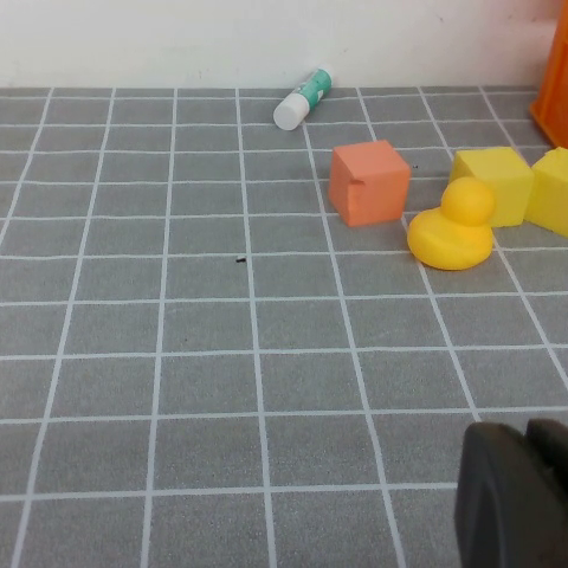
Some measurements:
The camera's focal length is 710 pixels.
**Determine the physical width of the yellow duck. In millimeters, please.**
41 millimetres.

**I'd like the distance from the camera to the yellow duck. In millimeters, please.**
401 millimetres.

